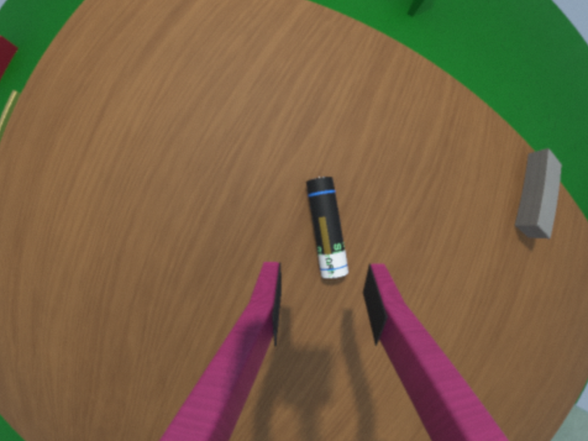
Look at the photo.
Tell me the distance from the camera to the battery @ [327, 227].
Answer:
Approximately 16.2 cm.
From the viewpoint of this shot, is the spot at pixel [334, 245] under 7.4 cm away?
Answer:
No.
please estimate depth for the spot at pixel [158, 169]
Answer:
Approximately 17.2 cm.
What's the as-the-crow-flies distance from the spot at pixel [271, 183] to the battery @ [327, 227]?
Answer:
Approximately 5.1 cm.
For this image, determine the depth of the block @ [539, 195].
Answer:
Approximately 16.8 cm.
Give me the range from the camera to the spot at pixel [96, 88].
Answer:
Approximately 16.7 cm.
Depth reading at the spot at pixel [493, 192]?
Answer:
Approximately 19.1 cm.
